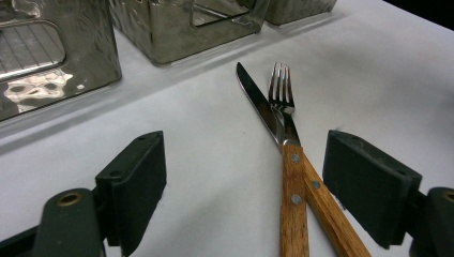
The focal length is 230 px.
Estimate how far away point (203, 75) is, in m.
0.220
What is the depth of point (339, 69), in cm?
26.9
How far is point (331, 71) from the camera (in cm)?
26.4
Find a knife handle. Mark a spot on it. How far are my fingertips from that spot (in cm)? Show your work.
Where the fingertips would meet: at (246, 144), depth ≈ 11.4 cm
Knife handle: at (293, 243), depth ≈ 12.4 cm
Ahead = object depth − fingertip depth = 12.4 − 11.4 = 1.0 cm
Right of the fingertips ≈ 2.6 cm
Down from the fingertips ≈ 5.4 cm
Total distance = √(ahead² + right² + down²) = √(1.0² + 2.6² + 5.4²) = 6.1 cm
